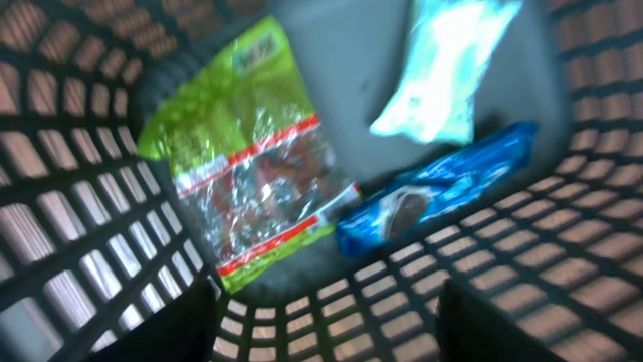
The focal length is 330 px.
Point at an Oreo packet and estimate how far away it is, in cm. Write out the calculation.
Pixel: (436, 189)
Edges: (336, 237), (533, 141)
Apparent size = sqrt((533 - 336)^2 + (237 - 141)^2) = 219 px
True size: about 18.5 cm
Depth = focal length * true size / apparent size = 330 * 18.5 / 219 = 27.9 cm
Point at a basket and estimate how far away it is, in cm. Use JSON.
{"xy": [539, 247], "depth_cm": 22.8}
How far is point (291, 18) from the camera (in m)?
0.271
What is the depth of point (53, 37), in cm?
16.4
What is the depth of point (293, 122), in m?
0.260
